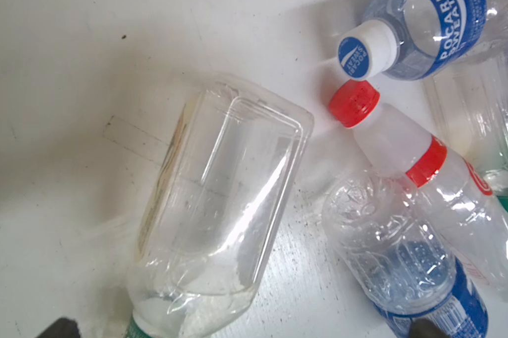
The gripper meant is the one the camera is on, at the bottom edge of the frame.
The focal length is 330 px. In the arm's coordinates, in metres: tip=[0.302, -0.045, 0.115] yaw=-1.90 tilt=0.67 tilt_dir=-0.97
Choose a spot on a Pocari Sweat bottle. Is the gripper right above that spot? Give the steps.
Pocari Sweat bottle: at (462, 1)
Spot straight below the gripper: (189, 277)
Gap right in the picture ≈ 0.158 m
Gap up in the picture ≈ 0.137 m
Picture right, in the arm's axes = (cos(yaw), sin(yaw)) = (cos(-1.90), sin(-1.90)) = (-0.323, -0.946)
Picture up, in the arm's axes = (-sin(yaw), cos(yaw)) = (0.946, -0.323)
Move = gap right × picture right + gap up × picture up = 0.158 × (-0.323, -0.946) + 0.137 × (0.946, -0.323) = (0.079, -0.194) m
Goal = tip + move = (0.302, -0.045) + (0.079, -0.194) = (0.381, -0.239) m
Distance to move = √(0.079² + (-0.194)²) = 0.209 m
Lined up (within 0.02 m)? 0.209 ≥ 0.02, so no
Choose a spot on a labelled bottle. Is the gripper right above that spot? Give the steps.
Labelled bottle: at (495, 247)
Spot straight below the gripper: (189, 277)
Gap right in the picture ≈ 0.215 m
Gap up in the picture ≈ -0.008 m, ignoring height (the point only appears above the landing spot because of the viewpoint)
Picture right, in the arm's axes = (cos(yaw), sin(yaw)) = (cos(-1.90), sin(-1.90)) = (-0.323, -0.946)
Picture up, in the arm's axes = (-sin(yaw), cos(yaw)) = (0.946, -0.323)
Move = gap right × picture right + gap up × picture up = 0.215 × (-0.323, -0.946) + (-0.008) × (0.946, -0.323) = (-0.077, -0.201) m
Goal = tip + move = (0.302, -0.045) + (-0.077, -0.201) = (0.225, -0.246) m
Distance to move = √((-0.077)² + (-0.201)²) = 0.215 m
Lined up (within 0.02 m)? 0.215 ≥ 0.02, so no
